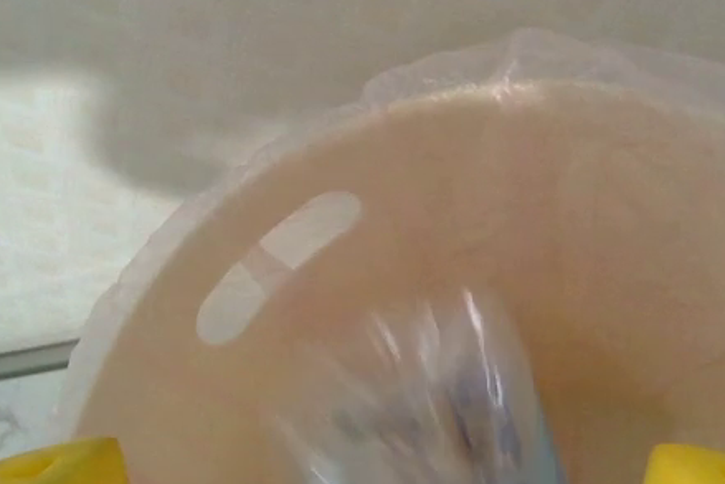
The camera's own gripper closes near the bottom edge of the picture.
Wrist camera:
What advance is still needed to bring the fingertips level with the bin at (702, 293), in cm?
Approx. 15.7 centimetres
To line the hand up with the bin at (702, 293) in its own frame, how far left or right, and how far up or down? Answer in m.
0.127 metres to the right / 0.062 metres down
